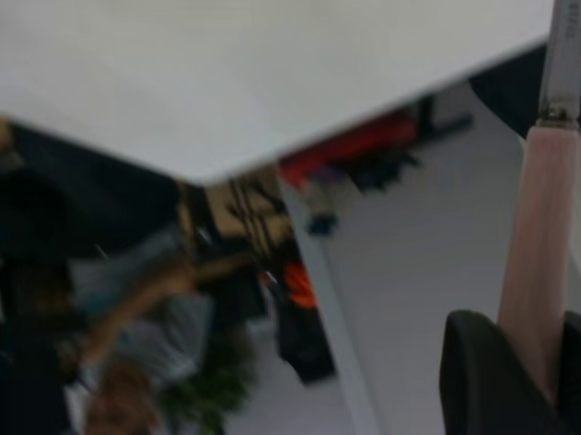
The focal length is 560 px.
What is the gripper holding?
It is holding a long, thin object with a pink part and a greyish part.

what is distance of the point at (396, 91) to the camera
Around 26.4in

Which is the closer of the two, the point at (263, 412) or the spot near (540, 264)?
The spot near (540, 264)

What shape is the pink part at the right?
It is long and narrow, like a handle.

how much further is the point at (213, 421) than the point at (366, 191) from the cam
Around 100.5in

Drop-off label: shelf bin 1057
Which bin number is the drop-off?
The drop-off is shelf bin 1057.

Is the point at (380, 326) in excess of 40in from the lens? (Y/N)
Y

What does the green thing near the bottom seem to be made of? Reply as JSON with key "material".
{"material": "leafy plant matter"}

